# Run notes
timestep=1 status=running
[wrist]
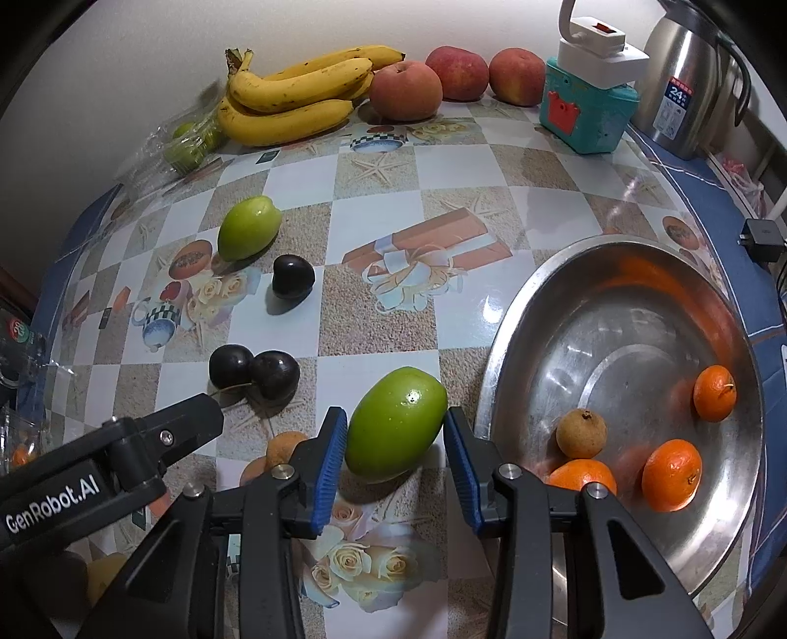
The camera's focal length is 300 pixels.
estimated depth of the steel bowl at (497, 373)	5 in
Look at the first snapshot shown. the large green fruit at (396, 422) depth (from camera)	5 in
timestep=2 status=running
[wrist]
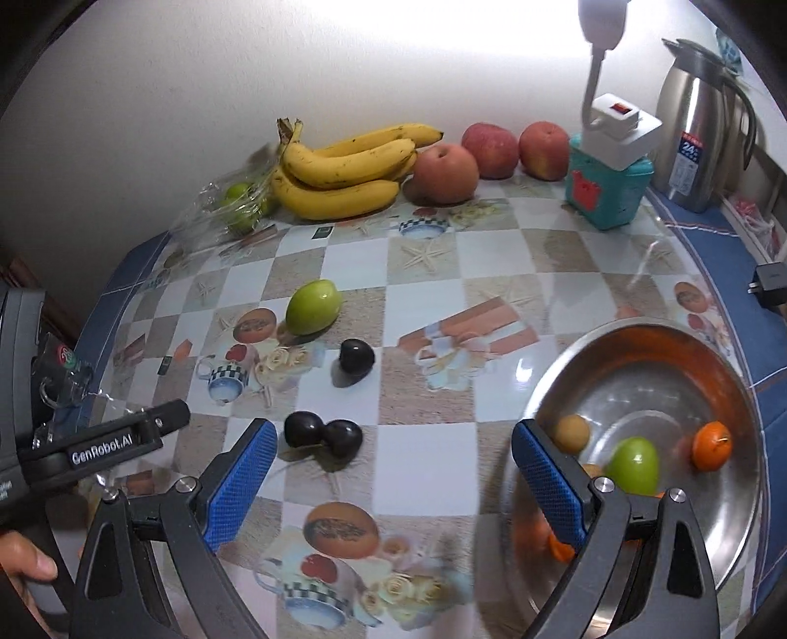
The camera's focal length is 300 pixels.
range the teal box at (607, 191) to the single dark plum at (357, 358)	11 in
